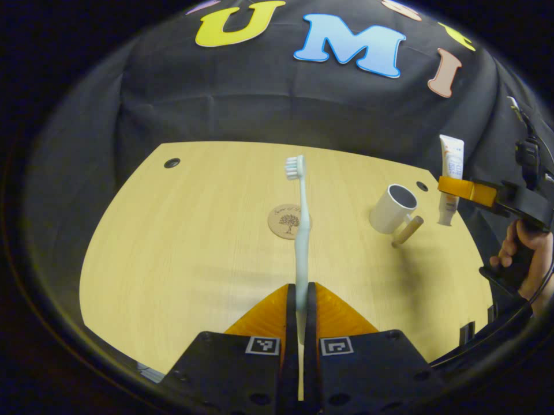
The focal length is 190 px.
<question>How far is pixel <280, 261> located from pixel <318, 233> in centimetres?</question>
<answer>11.3</answer>
<question>Is pixel <318, 233> out past 21 cm from the camera? Yes or no?</question>
<answer>yes</answer>
<question>what depth is pixel <322, 164> at
In centimetres, please.</question>
<answer>58.9</answer>
<question>Is pixel <316, 233> further back in the scene than pixel <259, 79>? Yes or no?</question>
<answer>no</answer>
<question>Distance of pixel <402, 111> from the lens in centimetres?</question>
<answer>50.5</answer>
